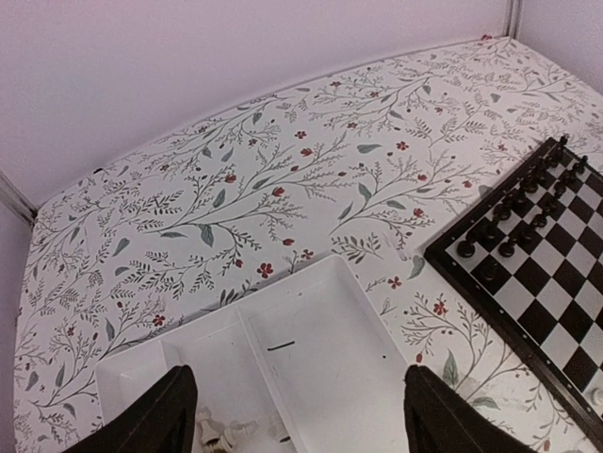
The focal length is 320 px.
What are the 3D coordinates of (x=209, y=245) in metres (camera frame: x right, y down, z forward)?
(-0.101, 0.027, 0.356)

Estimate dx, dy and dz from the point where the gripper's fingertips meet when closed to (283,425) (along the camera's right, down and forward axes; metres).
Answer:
(-0.013, 0.115, 0.135)

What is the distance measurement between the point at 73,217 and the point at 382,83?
56.2cm

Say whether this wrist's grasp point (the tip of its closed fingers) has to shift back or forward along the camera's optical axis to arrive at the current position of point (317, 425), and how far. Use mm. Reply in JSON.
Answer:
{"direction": "forward", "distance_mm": 131}

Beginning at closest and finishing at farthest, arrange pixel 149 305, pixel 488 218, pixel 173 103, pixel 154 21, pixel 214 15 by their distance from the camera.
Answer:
pixel 488 218 < pixel 149 305 < pixel 154 21 < pixel 214 15 < pixel 173 103

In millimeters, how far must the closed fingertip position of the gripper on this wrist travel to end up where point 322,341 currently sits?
184

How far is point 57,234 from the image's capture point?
16.79 inches

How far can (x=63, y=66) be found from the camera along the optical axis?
0.375m

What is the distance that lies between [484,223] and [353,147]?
0.194 m

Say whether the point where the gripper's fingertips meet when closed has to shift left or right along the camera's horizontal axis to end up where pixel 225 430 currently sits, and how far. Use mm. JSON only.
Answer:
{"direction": "left", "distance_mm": 61}

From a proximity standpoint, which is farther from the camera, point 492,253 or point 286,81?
point 286,81

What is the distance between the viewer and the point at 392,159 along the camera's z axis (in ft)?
1.264

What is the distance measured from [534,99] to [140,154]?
68.5cm

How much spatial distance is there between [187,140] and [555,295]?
0.537m

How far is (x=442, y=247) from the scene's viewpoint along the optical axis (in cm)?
28.4

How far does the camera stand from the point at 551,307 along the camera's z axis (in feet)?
0.732

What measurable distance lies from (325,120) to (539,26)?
618mm

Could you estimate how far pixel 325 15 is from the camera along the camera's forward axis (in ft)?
1.579

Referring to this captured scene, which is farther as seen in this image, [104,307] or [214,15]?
[214,15]

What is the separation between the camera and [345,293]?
0.959ft

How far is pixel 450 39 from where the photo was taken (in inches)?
23.10

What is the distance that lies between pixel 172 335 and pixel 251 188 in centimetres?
20.4

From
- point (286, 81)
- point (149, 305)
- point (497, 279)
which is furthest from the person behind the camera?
point (286, 81)

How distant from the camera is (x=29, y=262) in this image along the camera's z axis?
404 millimetres

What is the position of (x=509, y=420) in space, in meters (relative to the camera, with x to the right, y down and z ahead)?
(0.174, 0.164, 0.192)

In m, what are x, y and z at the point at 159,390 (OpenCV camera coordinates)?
(-0.039, 0.047, 0.075)

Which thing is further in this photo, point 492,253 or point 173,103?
point 173,103
